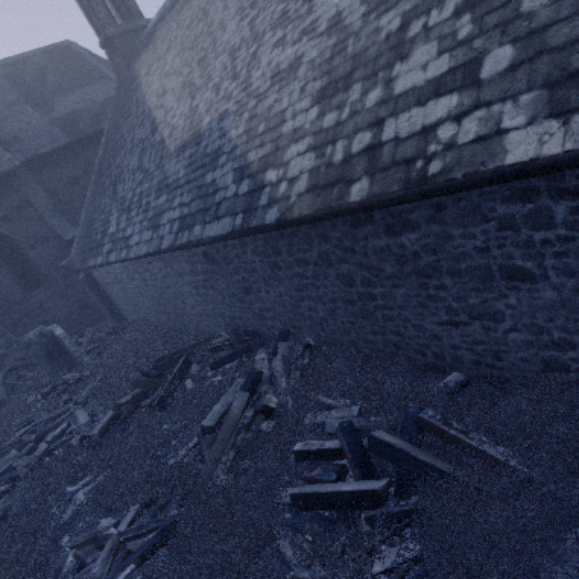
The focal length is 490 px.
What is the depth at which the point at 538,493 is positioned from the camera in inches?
156

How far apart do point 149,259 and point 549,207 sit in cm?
1131

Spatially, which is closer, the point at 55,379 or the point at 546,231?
the point at 546,231

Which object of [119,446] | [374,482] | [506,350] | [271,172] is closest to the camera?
[374,482]

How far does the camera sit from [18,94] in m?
23.9

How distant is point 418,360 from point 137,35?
19.3 m

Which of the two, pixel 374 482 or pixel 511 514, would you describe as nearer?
pixel 511 514

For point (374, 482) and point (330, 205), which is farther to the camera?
point (330, 205)

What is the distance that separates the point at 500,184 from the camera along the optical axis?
4.29 metres

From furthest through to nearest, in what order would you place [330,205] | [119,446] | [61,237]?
[61,237] → [119,446] → [330,205]

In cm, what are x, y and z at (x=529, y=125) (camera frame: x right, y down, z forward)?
(198, -135, 381)

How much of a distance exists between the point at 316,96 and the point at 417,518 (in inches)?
223

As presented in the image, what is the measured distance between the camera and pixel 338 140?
6346 millimetres

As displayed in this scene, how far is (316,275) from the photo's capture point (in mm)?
7673

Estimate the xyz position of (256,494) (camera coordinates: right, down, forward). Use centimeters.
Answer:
(-37, 252, 596)

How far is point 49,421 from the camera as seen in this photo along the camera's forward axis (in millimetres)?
14024

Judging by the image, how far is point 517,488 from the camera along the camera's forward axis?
13.6ft

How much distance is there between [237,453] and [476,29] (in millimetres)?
5937

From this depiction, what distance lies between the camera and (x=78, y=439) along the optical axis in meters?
10.7

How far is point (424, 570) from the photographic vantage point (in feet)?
12.7

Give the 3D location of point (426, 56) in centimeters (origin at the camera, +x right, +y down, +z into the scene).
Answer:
(149, -249, 519)

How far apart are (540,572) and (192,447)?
622 cm

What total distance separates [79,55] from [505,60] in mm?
26223
